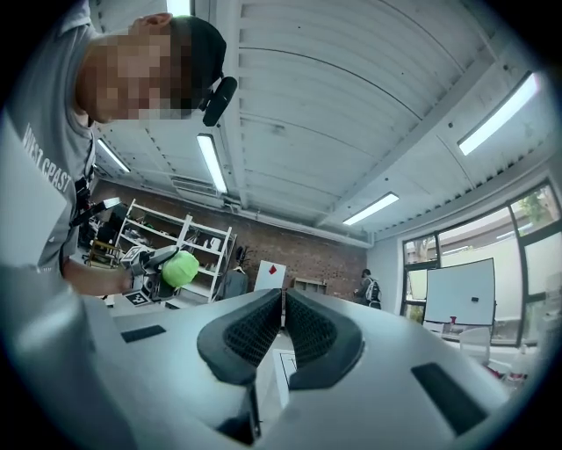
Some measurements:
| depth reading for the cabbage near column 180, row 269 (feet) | 0.9 |
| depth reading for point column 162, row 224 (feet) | 9.6 |
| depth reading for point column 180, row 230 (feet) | 9.8 |
